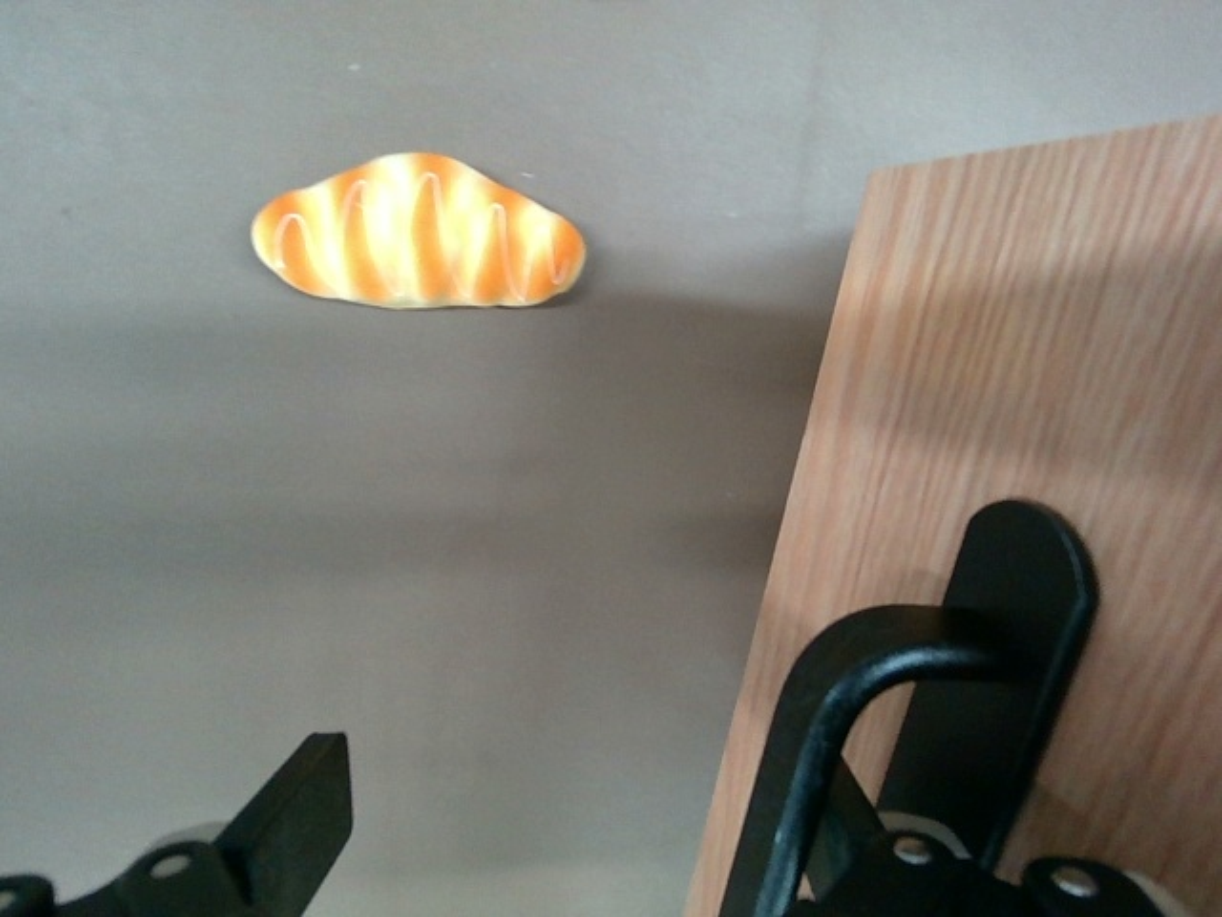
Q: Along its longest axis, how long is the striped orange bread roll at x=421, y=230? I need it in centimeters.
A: 13.4
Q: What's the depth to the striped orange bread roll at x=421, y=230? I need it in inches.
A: 11.7
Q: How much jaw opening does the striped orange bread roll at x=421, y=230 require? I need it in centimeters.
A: 6.2
